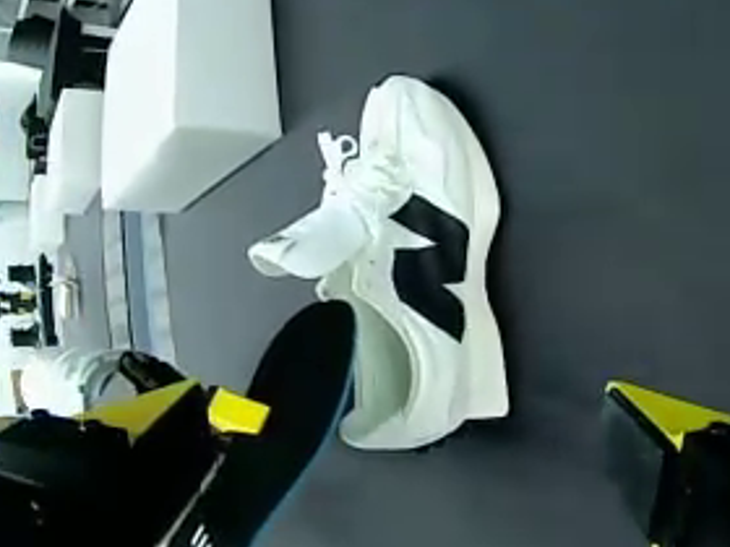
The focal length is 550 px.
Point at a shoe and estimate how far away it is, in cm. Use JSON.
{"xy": [394, 243], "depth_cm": 37.4}
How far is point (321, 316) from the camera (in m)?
0.37
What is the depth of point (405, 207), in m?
0.39
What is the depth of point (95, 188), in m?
1.49
